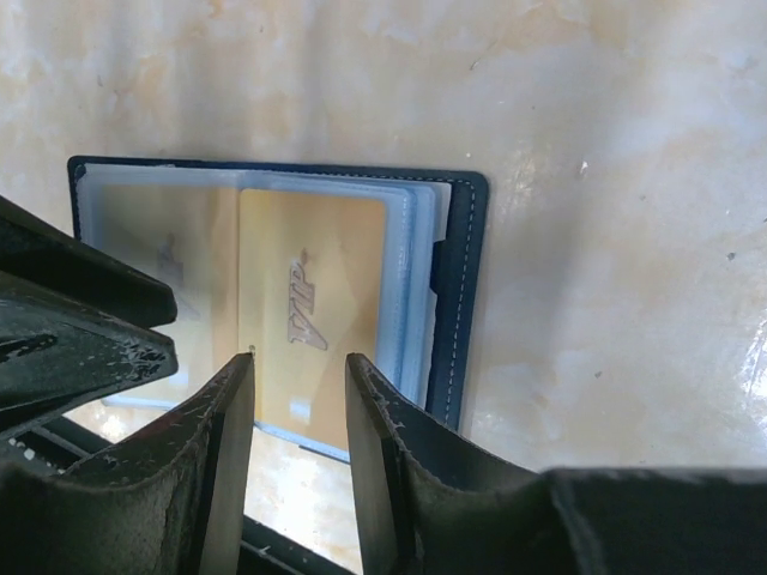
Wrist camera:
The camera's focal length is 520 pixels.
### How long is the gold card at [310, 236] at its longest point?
Roughly 8.6 centimeters at its longest.

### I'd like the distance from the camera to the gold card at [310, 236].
The camera is 16.8 centimeters from the gold card at [310, 236].

